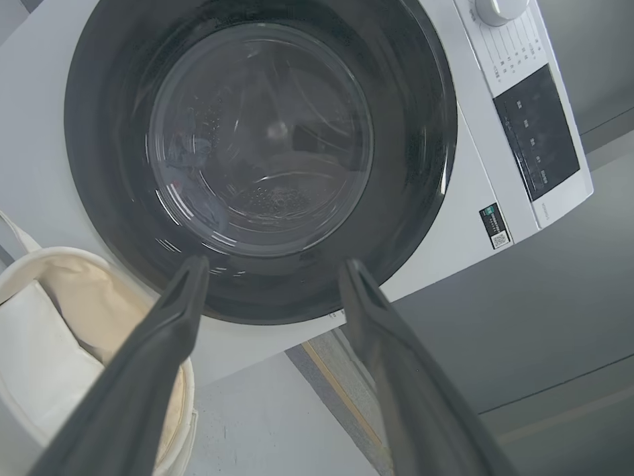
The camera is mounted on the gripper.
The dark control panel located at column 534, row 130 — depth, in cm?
46.7 cm
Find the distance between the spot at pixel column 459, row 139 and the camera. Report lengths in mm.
477 mm
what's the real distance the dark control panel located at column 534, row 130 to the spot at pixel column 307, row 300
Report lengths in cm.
39.3 cm
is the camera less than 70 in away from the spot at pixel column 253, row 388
yes
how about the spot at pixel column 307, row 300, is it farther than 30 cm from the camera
yes
